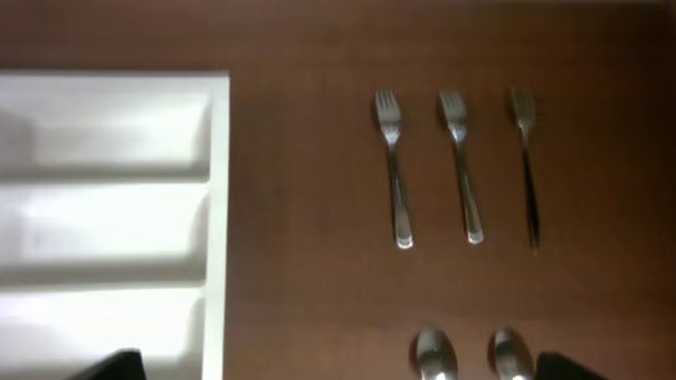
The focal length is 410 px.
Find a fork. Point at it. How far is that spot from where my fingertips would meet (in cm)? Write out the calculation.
Where the fingertips would meet: pixel (334, 371), depth ≈ 9.5 cm
Fork: pixel (390, 117), depth ≈ 47.8 cm
Ahead = object depth - fingertip depth = 47.8 - 9.5 = 38.3 cm
Right of the fingertips ≈ 6.6 cm
Down from the fingertips ≈ -15.9 cm
Distance = √(ahead² + right² + down²) = √(38.3² + 6.6² + (-15.9)²) = 42.0 cm
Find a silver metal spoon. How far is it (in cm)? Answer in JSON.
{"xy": [436, 360], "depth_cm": 41.5}
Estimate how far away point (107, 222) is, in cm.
42.9
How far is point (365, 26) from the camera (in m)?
0.516
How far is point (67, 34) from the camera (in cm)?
48.1
